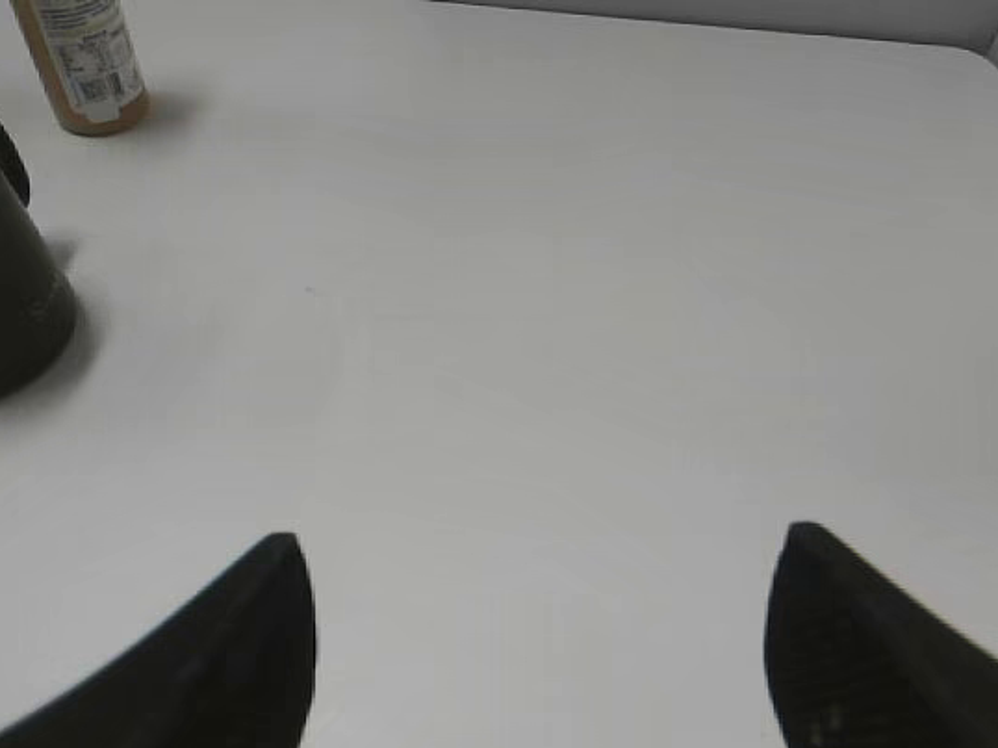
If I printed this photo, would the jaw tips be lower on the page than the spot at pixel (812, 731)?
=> no
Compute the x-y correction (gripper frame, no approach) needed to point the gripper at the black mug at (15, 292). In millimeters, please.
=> left: 211 mm / down: 37 mm
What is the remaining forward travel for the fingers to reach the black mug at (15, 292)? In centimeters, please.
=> 26.5 cm
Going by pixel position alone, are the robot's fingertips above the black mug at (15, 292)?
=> no
